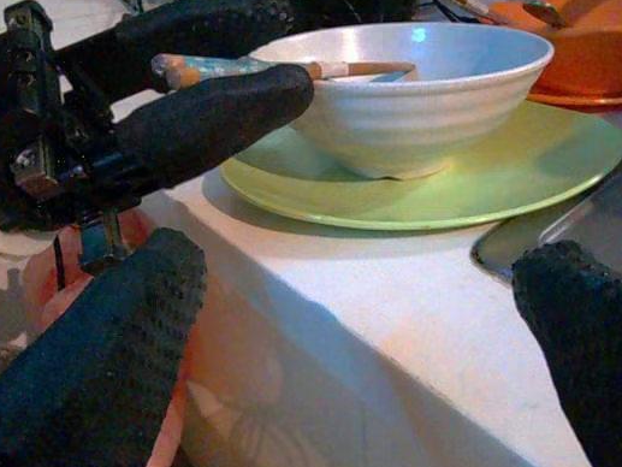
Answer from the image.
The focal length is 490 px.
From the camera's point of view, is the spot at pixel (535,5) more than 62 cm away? no
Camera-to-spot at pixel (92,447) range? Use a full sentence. The spot at pixel (92,447) appears at a camera distance of 6.2 cm.
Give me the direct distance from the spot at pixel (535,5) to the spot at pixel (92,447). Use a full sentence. In the real scene, the spot at pixel (535,5) and the spot at pixel (92,447) are separated by 33.1 cm, point to point.
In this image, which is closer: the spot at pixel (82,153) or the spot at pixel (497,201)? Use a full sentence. Checking the spot at pixel (82,153) against the spot at pixel (497,201), the one with less depth is the spot at pixel (82,153).
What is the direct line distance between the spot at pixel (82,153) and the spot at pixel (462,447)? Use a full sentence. The spot at pixel (82,153) and the spot at pixel (462,447) are 15.0 cm apart.
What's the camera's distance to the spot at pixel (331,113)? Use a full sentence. Along the camera's viewing axis, the spot at pixel (331,113) is 20.7 cm out.
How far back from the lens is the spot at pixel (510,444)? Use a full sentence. From where the picture was taken, the spot at pixel (510,444) is about 13.5 cm away.
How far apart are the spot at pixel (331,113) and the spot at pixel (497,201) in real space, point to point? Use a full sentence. distance from the spot at pixel (331,113) to the spot at pixel (497,201) is roughly 8.9 cm
